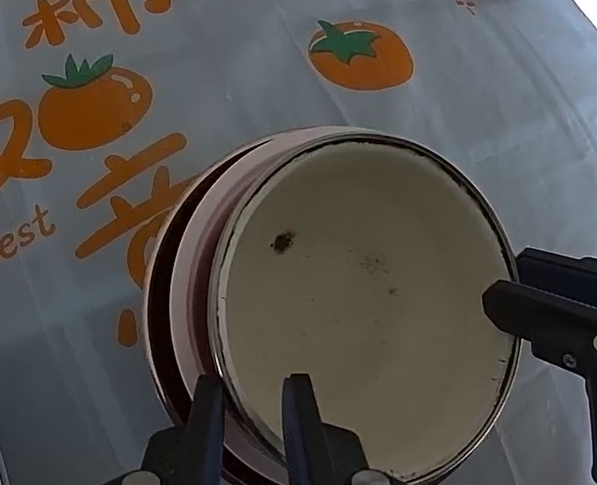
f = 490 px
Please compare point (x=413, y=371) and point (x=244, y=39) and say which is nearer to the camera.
point (x=413, y=371)
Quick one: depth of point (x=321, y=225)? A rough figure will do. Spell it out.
eighteen centimetres
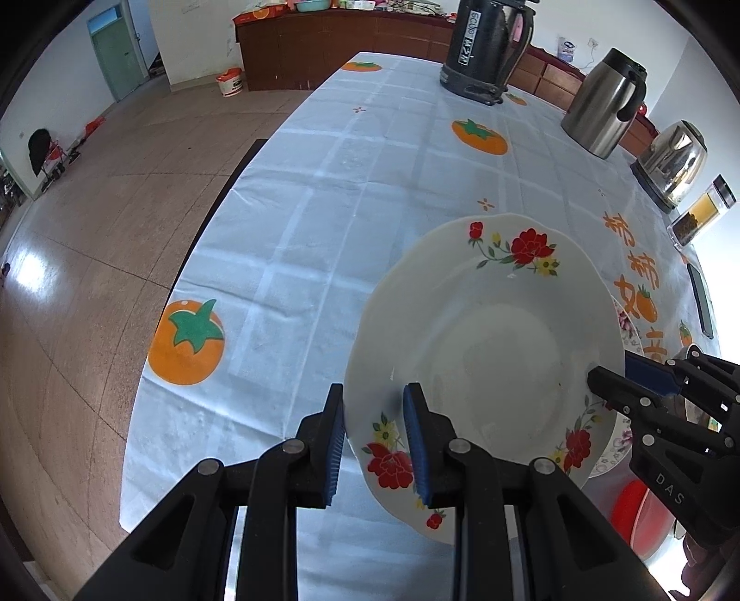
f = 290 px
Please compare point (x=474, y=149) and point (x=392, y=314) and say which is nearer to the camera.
point (x=392, y=314)
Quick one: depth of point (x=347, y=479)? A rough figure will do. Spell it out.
eighteen centimetres
